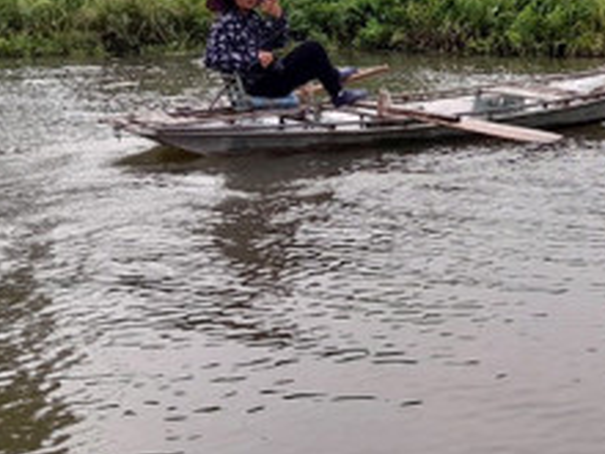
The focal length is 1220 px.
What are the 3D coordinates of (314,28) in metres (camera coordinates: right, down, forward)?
(0.37, -6.10, 37.79)

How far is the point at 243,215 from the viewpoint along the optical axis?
1270 cm

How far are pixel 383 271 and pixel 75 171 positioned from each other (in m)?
6.24

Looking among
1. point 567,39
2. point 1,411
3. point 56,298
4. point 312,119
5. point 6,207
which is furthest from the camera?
point 567,39

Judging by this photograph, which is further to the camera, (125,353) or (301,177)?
(301,177)

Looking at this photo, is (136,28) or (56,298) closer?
(56,298)

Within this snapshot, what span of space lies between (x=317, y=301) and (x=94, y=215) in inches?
165

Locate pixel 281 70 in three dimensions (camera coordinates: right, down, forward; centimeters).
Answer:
(-27, -208, 1635)

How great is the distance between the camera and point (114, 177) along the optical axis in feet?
49.1

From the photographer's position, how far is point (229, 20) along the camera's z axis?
52.6 ft

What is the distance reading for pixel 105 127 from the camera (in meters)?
18.9

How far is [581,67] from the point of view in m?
28.7

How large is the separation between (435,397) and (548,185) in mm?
6819

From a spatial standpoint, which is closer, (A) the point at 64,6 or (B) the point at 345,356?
(B) the point at 345,356

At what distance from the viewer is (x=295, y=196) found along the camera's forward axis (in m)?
13.6

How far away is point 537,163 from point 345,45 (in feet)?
75.4

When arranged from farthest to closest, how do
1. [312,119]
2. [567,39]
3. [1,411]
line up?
[567,39], [312,119], [1,411]

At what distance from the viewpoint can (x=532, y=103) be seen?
16.9 metres

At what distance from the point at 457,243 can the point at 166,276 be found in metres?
2.53

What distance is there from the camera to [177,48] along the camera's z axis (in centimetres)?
3574

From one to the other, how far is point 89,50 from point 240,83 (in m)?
19.1

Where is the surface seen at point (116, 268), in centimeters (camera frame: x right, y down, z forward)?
(-152, 33, 1073)

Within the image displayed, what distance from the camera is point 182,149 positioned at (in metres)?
16.5
